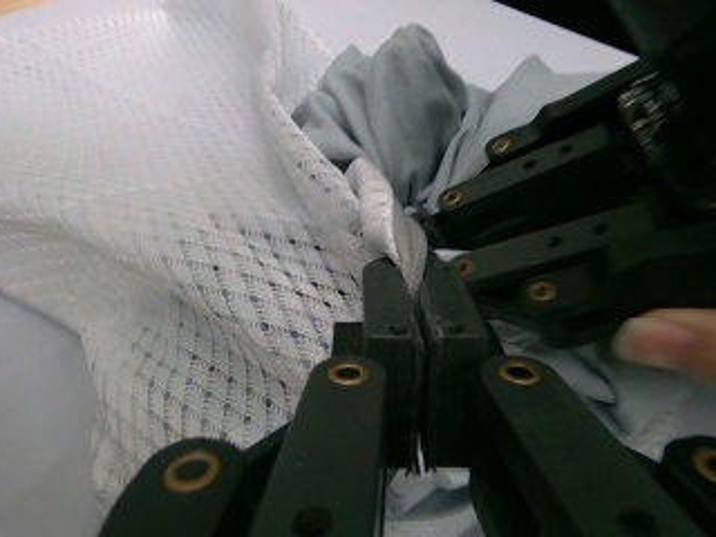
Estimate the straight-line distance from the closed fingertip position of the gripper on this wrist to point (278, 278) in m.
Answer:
0.04

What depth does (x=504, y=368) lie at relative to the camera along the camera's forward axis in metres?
0.07

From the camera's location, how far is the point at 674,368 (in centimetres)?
11.2

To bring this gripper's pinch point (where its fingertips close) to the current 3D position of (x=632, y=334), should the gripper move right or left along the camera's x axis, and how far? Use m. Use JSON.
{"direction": "right", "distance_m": 0.055}

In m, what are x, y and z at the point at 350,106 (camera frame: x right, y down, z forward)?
(-0.003, -0.062, 0.187)

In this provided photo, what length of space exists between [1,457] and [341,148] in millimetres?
151

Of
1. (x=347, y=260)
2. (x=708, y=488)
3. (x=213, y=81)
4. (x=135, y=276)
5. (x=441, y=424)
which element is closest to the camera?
(x=708, y=488)

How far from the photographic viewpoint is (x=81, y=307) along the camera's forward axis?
0.18m

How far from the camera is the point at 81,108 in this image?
0.868 ft

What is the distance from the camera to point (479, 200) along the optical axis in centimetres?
13.8

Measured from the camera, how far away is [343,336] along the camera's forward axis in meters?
0.09

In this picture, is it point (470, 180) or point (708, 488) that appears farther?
point (470, 180)

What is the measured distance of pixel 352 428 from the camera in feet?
0.20

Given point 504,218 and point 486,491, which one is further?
point 504,218

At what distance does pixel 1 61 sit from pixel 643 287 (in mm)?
351

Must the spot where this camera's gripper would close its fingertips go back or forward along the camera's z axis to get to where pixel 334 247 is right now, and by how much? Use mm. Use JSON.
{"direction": "forward", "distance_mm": 24}

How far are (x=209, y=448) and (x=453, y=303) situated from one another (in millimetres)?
48

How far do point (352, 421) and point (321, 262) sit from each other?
0.259ft

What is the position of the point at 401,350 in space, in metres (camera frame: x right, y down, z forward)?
(0.007, 0.013, 0.077)

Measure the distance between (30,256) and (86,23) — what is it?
0.689 feet

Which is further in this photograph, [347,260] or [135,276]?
[135,276]

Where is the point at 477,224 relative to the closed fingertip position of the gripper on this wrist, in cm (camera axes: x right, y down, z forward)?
(2.7, -2.1, 3.4)

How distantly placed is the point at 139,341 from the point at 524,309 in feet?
0.42

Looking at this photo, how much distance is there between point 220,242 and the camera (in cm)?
15.1

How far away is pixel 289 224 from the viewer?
15.1 cm

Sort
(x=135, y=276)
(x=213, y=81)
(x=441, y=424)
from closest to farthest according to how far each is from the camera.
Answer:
(x=441, y=424) → (x=135, y=276) → (x=213, y=81)

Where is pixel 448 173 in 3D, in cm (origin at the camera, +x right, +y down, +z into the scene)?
(3.1, -3.3, 16.8)
